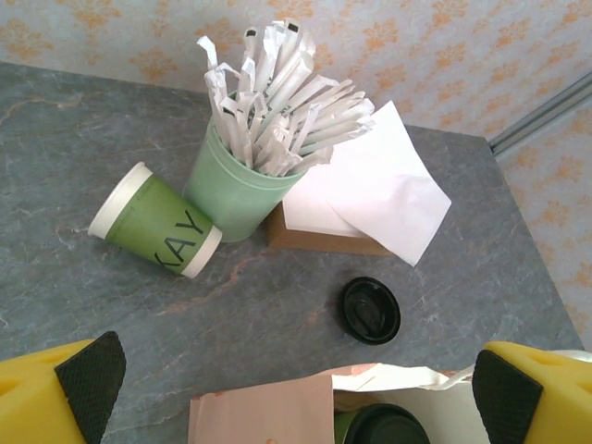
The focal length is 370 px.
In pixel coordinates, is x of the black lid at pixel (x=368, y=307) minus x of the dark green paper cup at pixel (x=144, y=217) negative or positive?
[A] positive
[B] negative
A
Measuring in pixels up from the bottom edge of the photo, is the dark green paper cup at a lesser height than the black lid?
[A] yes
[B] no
B
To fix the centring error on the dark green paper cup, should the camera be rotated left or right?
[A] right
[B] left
B
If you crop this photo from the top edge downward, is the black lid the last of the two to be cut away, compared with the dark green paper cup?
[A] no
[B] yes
B
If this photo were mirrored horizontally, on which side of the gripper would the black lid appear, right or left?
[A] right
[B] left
B
